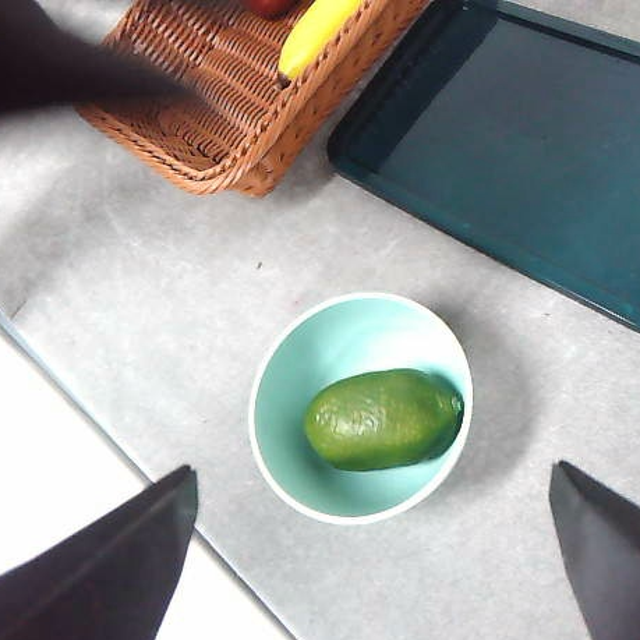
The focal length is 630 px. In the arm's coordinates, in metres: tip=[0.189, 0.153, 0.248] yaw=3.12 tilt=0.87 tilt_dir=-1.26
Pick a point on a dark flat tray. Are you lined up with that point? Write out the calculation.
Dark flat tray: at (586, 155)
Spot straight below the gripper: (532, 570)
Error right in the picture: about 0.056 m
Error up in the picture: about 0.232 m
Picture right, in the arm's axes = (cos(yaw), sin(yaw)) = (cos(3.12), sin(3.12)) = (-1.000, 0.022)
Picture up, in the arm's axes = (-sin(yaw), cos(yaw)) = (-0.022, -1.000)
Move = error right * picture right + error up * picture up = 0.056 * (-1.000, 0.022) + 0.232 * (-0.022, -1.000) = (-0.061, -0.231) m
New position = tip + move = (0.189, 0.153) + (-0.061, -0.231) = (0.128, -0.078) m
Distance to move = sqrt((-0.061)^2 + (-0.231)^2) = 0.239 m
Lined up (within 0.02 m)? 0.239 >= 0.02, so no
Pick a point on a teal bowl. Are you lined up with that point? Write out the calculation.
Teal bowl: at (276, 449)
Spot straight below the gripper: (532, 570)
Error right in the picture: about -0.119 m
Error up in the picture: about 0.056 m
Picture right, in the arm's axes = (cos(yaw), sin(yaw)) = (cos(3.12), sin(3.12)) = (-1.000, 0.022)
Picture up, in the arm's axes = (-sin(yaw), cos(yaw)) = (-0.022, -1.000)
Move = error right * picture right + error up * picture up = -0.119 * (-1.000, 0.022) + 0.056 * (-0.022, -1.000) = (0.118, -0.059) m
New position = tip + move = (0.189, 0.153) + (0.118, -0.059) = (0.307, 0.094) m
Distance to move = sqrt(0.118^2 + (-0.059)^2) = 0.132 m
Lined up (within 0.02 m)? 0.132 >= 0.02, so no
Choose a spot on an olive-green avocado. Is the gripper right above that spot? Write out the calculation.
Olive-green avocado: at (379, 416)
Spot straight below the gripper: (532, 570)
Error right in the picture: about -0.060 m
Error up in the picture: about 0.069 m
Picture right, in the arm's axes = (cos(yaw), sin(yaw)) = (cos(3.12), sin(3.12)) = (-1.000, 0.022)
Picture up, in the arm's axes = (-sin(yaw), cos(yaw)) = (-0.022, -1.000)
Move = error right * picture right + error up * picture up = -0.060 * (-1.000, 0.022) + 0.069 * (-0.022, -1.000) = (0.058, -0.070) m
New position = tip + move = (0.189, 0.153) + (0.058, -0.070) = (0.247, 0.083) m
Distance to move = sqrt(0.058^2 + (-0.070)^2) = 0.091 m
Lined up (within 0.02 m)? 0.091 >= 0.02, so no
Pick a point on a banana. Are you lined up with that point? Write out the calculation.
Banana: at (318, 28)
Spot straight below the gripper: (532, 570)
Error right in the picture: about -0.098 m
Error up in the picture: about 0.334 m
Picture right, in the arm's axes = (cos(yaw), sin(yaw)) = (cos(3.12), sin(3.12)) = (-1.000, 0.022)
Picture up, in the arm's axes = (-sin(yaw), cos(yaw)) = (-0.022, -1.000)
Move = error right * picture right + error up * picture up = -0.098 * (-1.000, 0.022) + 0.334 * (-0.022, -1.000) = (0.091, -0.336) m
New position = tip + move = (0.189, 0.153) + (0.091, -0.336) = (0.280, -0.183) m
Distance to move = sqrt(0.091^2 + (-0.336)^2) = 0.348 m
Lined up (within 0.02 m)? 0.348 >= 0.02, so no
